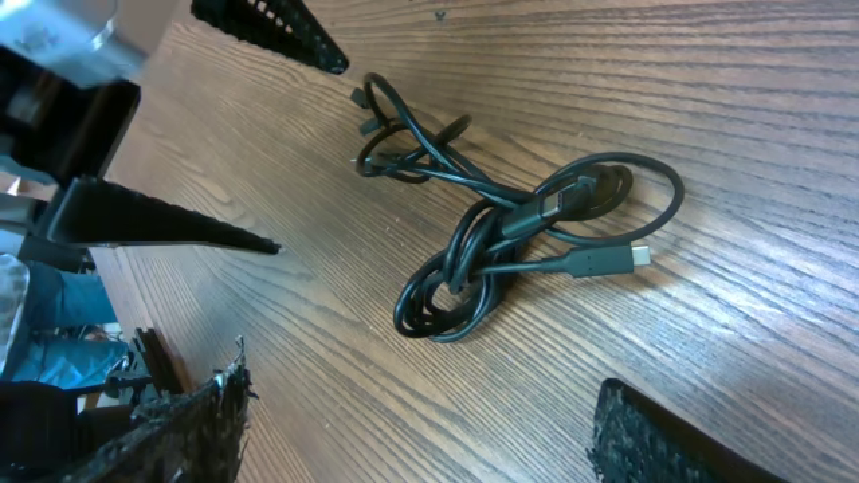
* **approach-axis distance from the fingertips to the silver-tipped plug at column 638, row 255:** 0.108 metres
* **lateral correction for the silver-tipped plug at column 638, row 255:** right
